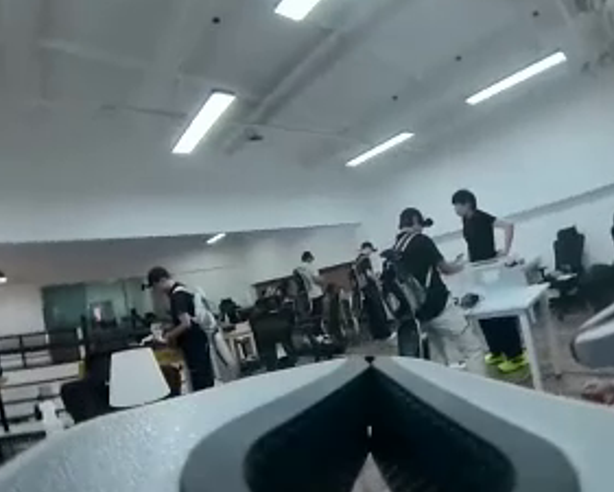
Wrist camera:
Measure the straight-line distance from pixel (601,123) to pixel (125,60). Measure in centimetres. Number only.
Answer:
591.2
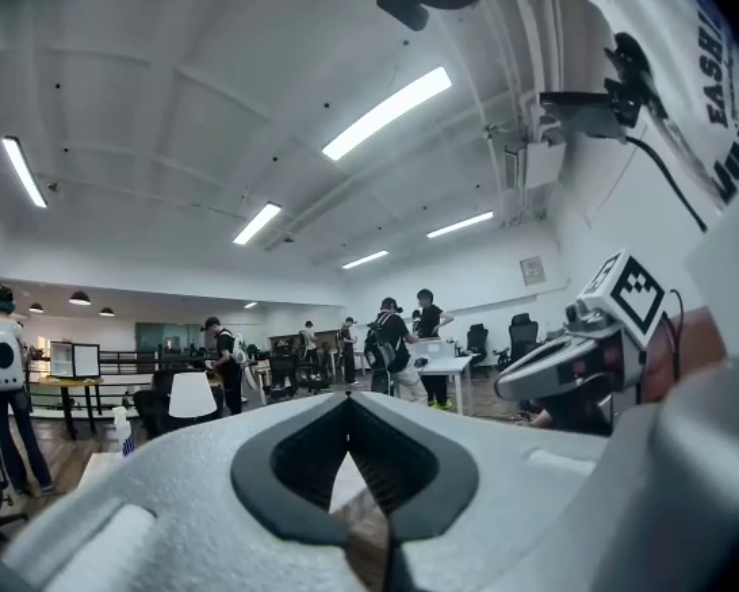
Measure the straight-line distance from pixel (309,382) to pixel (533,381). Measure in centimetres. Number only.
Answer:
362.9
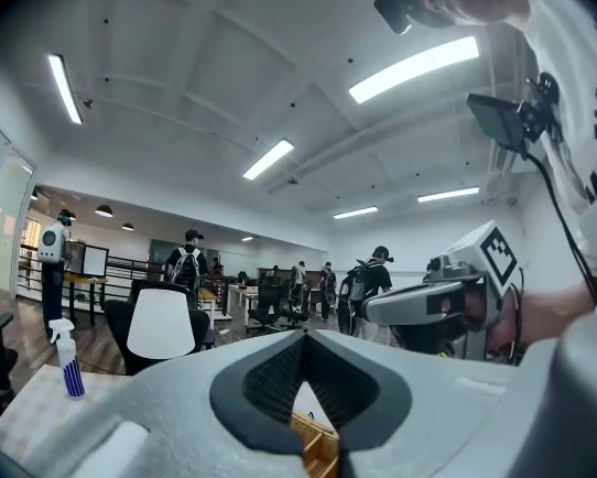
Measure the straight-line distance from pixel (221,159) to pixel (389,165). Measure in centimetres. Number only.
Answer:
362.1
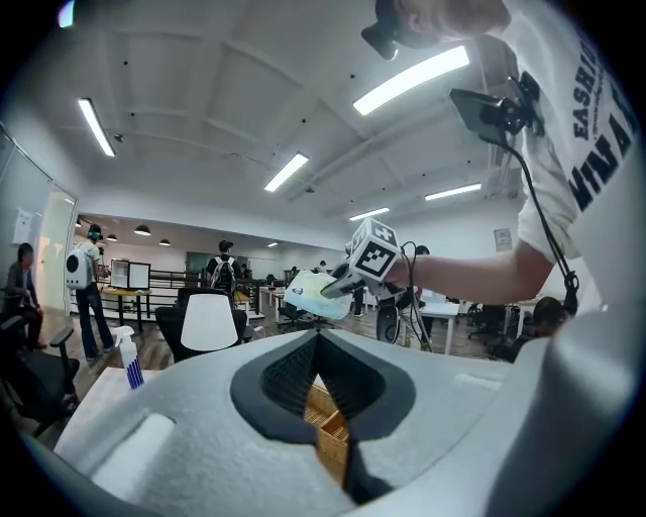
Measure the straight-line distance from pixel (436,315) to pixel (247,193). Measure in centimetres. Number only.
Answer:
451.9
